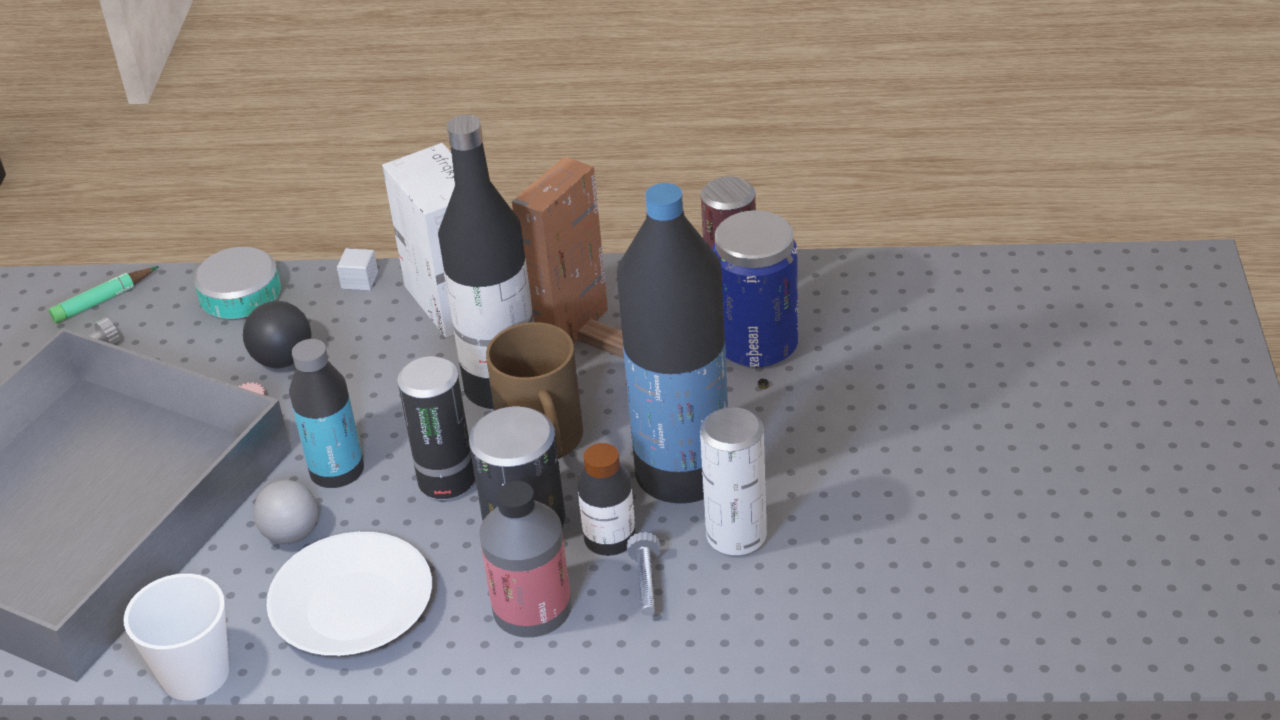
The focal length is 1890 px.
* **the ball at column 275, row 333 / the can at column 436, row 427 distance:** 26 cm.
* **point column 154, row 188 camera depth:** 334 cm.
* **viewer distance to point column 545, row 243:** 177 cm.
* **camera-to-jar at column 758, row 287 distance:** 176 cm.
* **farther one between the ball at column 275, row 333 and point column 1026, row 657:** The ball at column 275, row 333.
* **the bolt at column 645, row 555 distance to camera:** 163 cm.
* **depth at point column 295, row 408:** 169 cm.
